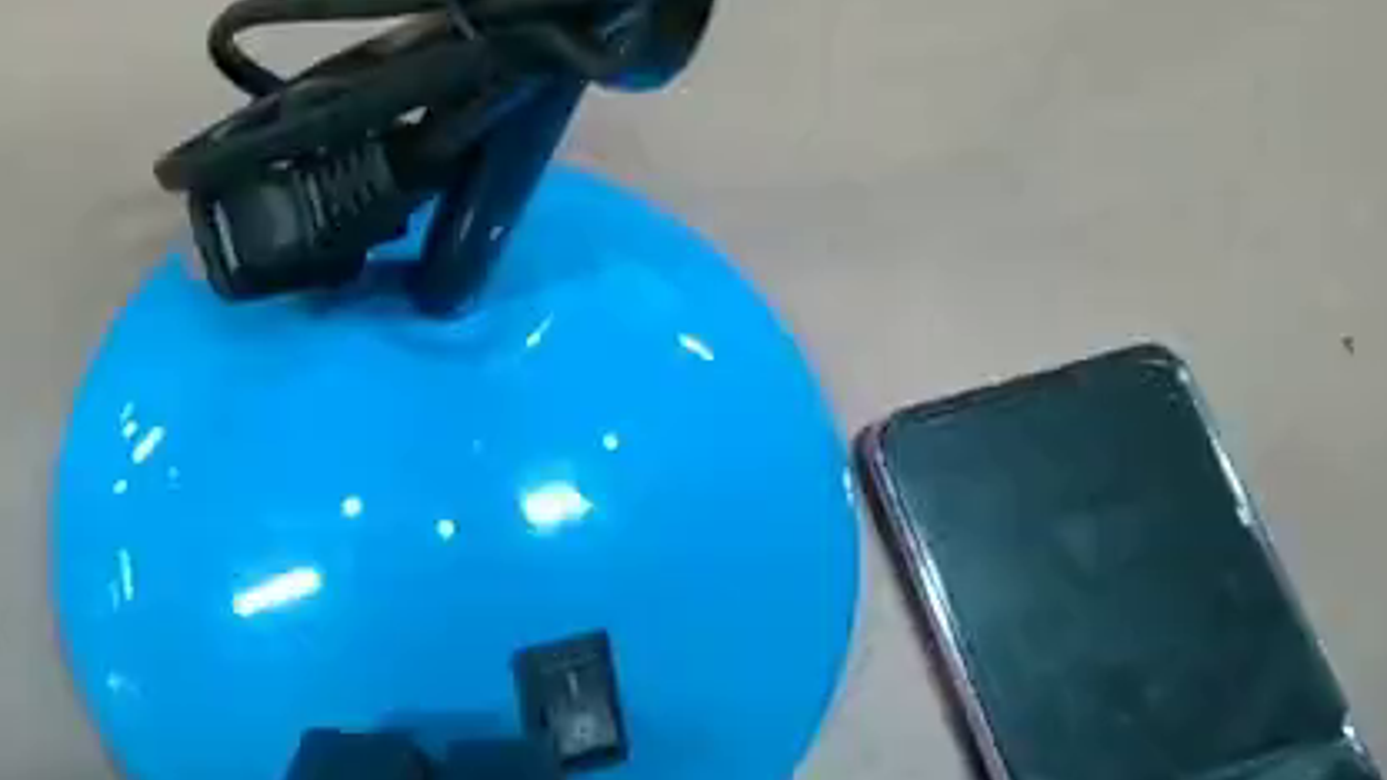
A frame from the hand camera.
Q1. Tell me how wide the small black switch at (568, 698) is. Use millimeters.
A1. roughly 15 mm

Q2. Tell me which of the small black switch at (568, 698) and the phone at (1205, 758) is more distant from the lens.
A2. the phone

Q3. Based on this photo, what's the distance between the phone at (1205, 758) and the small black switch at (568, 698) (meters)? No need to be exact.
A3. roughly 0.13 m

